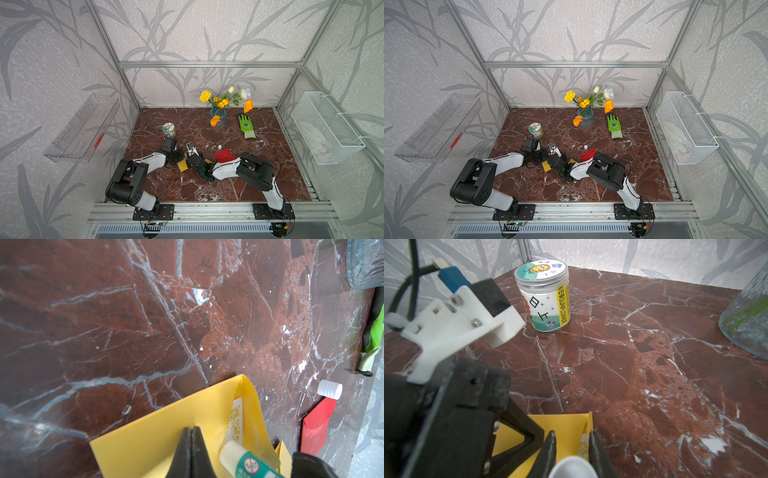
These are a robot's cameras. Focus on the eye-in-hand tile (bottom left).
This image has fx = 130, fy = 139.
Horizontally, the yellow envelope @ [155, 442] is offset from the gripper to the left.
Relative to the gripper, the white patterned card @ [235, 421] is on the right.
Pointing the fingers straight at the glue stick @ [245, 460] calls for a shift of 0.040 m right and 0.021 m down.
